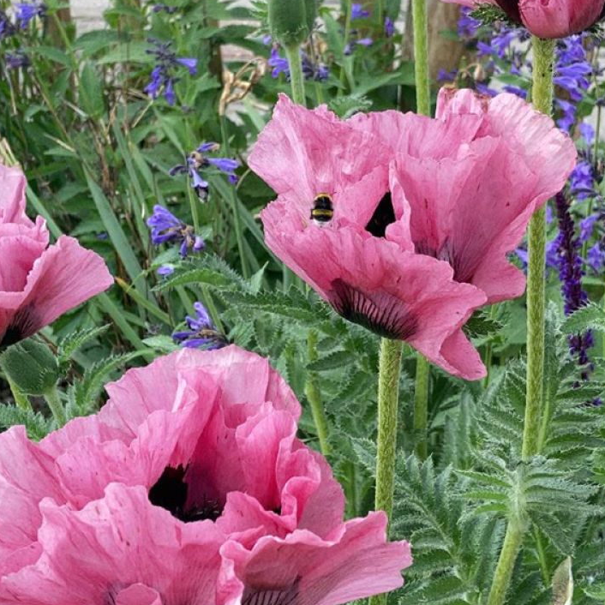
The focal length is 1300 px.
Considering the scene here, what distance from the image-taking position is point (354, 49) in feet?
10.6

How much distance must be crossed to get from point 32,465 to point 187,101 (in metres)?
2.34

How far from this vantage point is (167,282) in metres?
1.44

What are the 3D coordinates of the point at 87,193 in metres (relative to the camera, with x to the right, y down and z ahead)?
(-0.53, -0.27, 3.22)

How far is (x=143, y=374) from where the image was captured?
2.56 ft

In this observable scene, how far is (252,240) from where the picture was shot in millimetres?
3126

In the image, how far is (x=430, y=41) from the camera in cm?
339

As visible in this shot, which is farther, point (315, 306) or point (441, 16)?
point (441, 16)

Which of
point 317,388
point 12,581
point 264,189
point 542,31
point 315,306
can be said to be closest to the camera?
point 12,581

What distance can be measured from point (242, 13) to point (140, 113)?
422 mm

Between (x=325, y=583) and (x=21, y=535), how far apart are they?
0.17 m

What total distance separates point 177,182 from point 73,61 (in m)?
0.43

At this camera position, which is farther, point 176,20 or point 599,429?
point 176,20

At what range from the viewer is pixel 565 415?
4.45 feet

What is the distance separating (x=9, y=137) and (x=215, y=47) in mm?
668

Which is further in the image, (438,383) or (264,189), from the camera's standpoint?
(264,189)

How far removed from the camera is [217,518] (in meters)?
0.79

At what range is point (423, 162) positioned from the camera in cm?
80

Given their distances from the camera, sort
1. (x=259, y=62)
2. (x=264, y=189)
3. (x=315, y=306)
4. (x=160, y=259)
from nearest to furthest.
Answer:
(x=315, y=306) < (x=160, y=259) < (x=259, y=62) < (x=264, y=189)

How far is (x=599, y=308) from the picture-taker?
1.17 m

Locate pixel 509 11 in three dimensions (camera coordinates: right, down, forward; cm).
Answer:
(18, -25, 110)

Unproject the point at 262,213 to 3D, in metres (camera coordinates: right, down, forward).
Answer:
(-0.03, -0.06, 0.86)

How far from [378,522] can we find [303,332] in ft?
2.67
